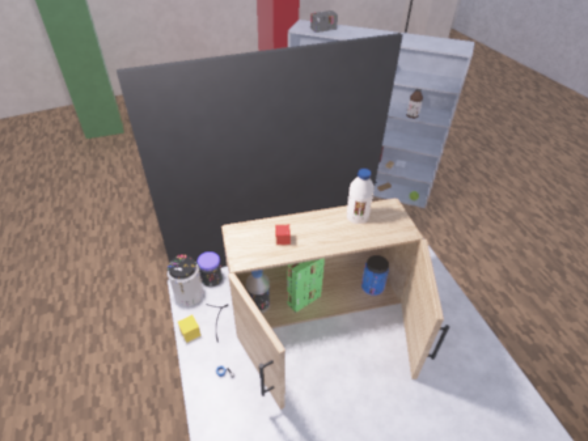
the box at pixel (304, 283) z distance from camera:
1220 millimeters
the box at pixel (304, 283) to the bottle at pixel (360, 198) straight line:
290 millimeters
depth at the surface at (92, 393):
1780 millimeters
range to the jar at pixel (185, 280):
1221 millimeters
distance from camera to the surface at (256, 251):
1095 millimeters
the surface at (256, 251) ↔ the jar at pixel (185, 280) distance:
262 millimeters
